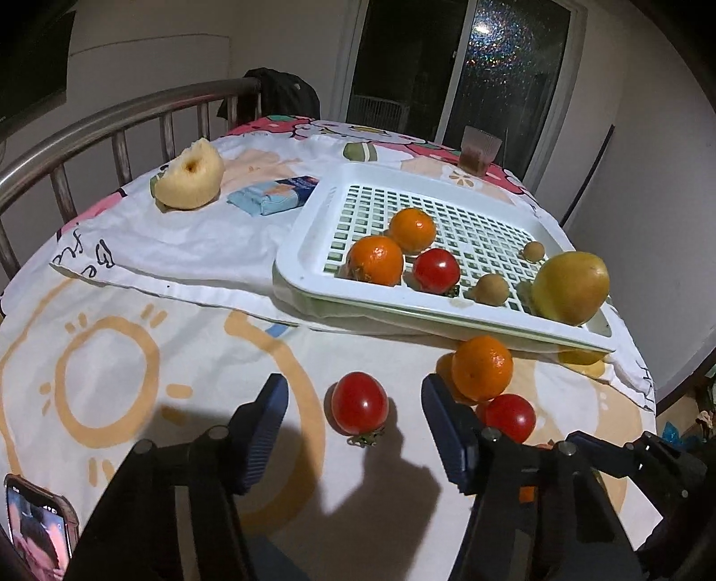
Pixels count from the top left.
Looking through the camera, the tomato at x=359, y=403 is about 5 in away.
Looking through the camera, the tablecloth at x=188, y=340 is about 6 in away.
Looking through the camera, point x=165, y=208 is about 10 in away.
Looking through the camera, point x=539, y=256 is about 10 in away.
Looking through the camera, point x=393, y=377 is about 6 in away.
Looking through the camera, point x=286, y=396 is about 4 in away.
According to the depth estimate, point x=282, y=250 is 7 in from the camera.
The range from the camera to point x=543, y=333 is 6 in.
